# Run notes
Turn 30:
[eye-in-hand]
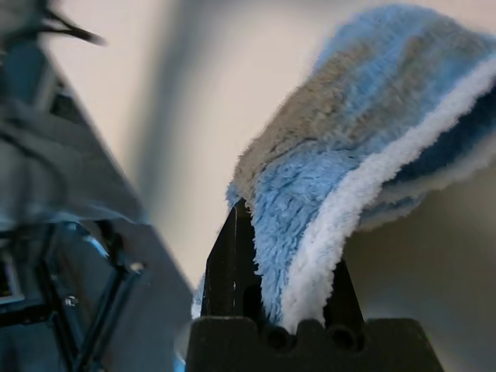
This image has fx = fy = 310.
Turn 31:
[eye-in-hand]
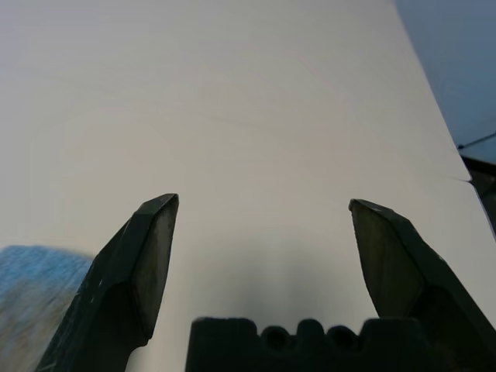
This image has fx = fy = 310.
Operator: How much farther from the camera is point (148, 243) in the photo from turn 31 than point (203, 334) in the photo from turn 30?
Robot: 20 millimetres
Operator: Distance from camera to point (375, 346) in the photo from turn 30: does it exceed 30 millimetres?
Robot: yes
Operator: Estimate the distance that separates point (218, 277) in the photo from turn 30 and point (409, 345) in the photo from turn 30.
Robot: 48 millimetres
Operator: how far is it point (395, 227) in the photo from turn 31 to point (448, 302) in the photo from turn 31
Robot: 26 millimetres
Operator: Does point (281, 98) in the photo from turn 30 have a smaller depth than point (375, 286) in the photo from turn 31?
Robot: no
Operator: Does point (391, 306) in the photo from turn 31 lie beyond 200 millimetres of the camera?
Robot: no
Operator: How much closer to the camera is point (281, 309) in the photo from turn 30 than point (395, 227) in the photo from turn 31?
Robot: 23 millimetres
